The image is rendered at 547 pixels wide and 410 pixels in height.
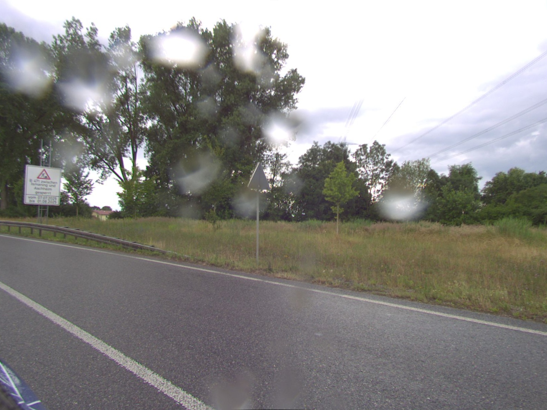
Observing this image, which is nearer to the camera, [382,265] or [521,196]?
[382,265]

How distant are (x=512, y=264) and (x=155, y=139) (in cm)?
6043

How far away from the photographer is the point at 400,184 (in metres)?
36.7

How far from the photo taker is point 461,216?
29.8m

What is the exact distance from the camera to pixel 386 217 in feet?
127

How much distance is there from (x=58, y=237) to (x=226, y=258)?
42.5ft

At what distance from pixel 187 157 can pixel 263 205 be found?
1761cm

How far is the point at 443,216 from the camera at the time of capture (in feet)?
102

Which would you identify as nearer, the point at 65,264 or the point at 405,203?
the point at 65,264

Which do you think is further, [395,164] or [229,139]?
[229,139]

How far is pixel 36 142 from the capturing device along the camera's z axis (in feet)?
194

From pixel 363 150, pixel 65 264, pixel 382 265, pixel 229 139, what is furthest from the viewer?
pixel 229 139

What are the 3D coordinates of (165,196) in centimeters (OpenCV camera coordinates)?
(-1627, -128, 5172)

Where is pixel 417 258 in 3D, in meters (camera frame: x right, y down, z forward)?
(4.93, 1.79, 11.61)

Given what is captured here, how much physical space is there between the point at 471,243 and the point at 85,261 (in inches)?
727

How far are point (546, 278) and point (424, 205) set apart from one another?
27.1 metres

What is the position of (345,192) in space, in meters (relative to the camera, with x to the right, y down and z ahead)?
(4.05, -0.67, 19.03)

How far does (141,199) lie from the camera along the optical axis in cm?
2946

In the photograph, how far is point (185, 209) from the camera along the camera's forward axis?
49.3m

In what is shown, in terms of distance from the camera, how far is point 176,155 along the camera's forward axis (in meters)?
52.8

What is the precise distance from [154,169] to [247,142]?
2134 centimetres

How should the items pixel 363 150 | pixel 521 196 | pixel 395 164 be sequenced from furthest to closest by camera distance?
pixel 363 150 > pixel 395 164 > pixel 521 196

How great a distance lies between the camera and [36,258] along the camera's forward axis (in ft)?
35.2
